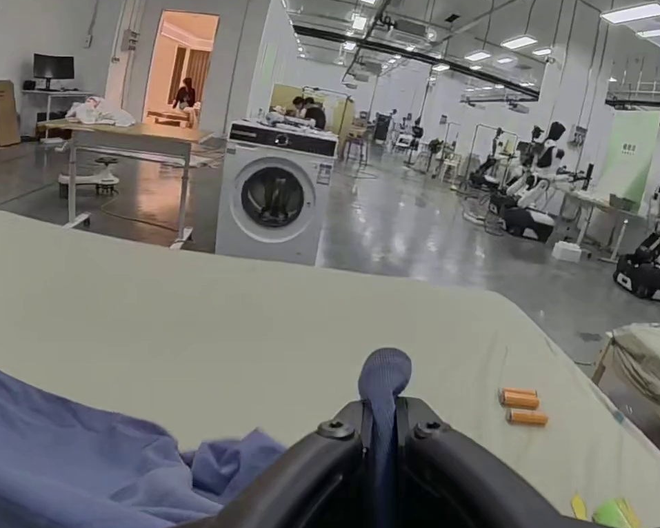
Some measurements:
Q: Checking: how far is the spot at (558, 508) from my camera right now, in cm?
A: About 39.8 cm
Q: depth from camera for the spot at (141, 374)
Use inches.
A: About 22.0 in
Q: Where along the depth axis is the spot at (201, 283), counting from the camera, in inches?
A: About 34.3 in
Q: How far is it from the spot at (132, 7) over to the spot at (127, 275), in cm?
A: About 698.2 cm
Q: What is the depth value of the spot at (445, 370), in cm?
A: About 70.0 cm
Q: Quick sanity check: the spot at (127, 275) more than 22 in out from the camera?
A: Yes
